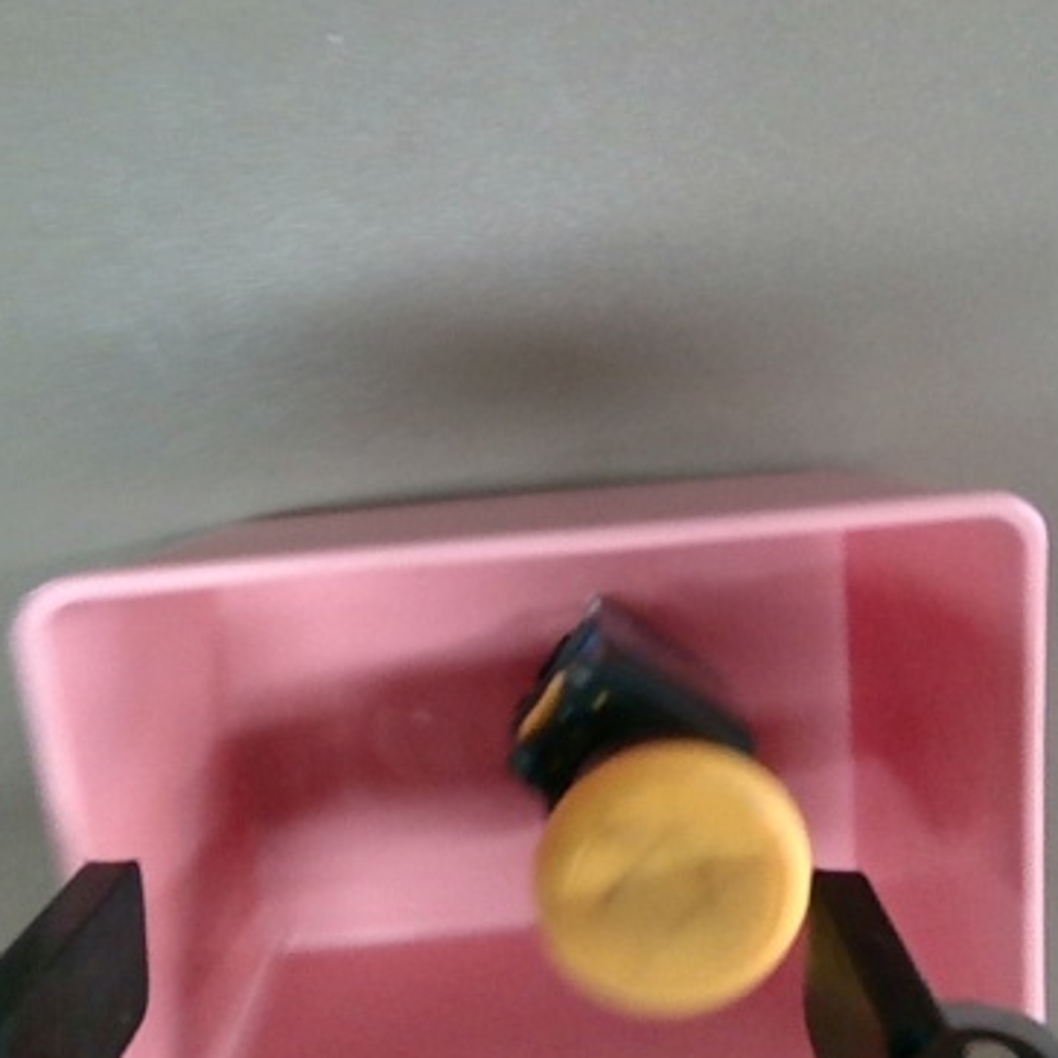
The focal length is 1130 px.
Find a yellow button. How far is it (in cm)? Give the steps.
Position in the image: (674, 870)
Edge pixels: (673, 741), (673, 1015)
Apparent span = 1015 − 741 = 274 px
Physical span ≈ 3.9 cm
Depth = focal length × physical span / apparent span = 1130 × 3.9 / 274 = 16.1 cm
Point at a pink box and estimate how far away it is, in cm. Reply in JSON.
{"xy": [272, 709], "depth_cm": 23.2}
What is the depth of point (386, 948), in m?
0.241
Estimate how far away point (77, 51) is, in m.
0.210
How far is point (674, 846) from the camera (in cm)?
15.6
